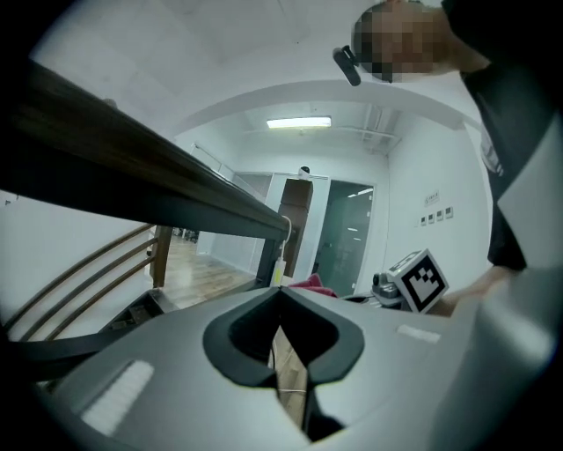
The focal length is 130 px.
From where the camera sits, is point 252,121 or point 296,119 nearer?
point 296,119

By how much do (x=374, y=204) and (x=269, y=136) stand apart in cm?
272.9

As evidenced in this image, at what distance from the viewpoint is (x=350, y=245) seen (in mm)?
2137

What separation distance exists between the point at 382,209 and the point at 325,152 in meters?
1.544

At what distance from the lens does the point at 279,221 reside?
1.180 feet

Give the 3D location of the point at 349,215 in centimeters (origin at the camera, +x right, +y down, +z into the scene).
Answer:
(126.6, -16.6, 220.4)

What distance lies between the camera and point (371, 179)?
2078 mm

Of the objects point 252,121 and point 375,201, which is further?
point 252,121

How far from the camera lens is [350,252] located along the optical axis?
2118 millimetres

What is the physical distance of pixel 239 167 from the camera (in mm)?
3037

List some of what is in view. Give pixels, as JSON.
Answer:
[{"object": "handrail", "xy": [132, 172]}]

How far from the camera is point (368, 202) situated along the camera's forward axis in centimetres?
210.3

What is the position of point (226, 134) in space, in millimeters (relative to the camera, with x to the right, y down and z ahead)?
(-1168, -2012, 2498)

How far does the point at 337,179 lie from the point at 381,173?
86.7cm

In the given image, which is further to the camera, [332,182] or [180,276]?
[332,182]

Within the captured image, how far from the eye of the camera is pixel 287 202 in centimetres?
61.8

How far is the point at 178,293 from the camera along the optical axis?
3.376 feet

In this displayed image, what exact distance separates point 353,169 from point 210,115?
2426mm
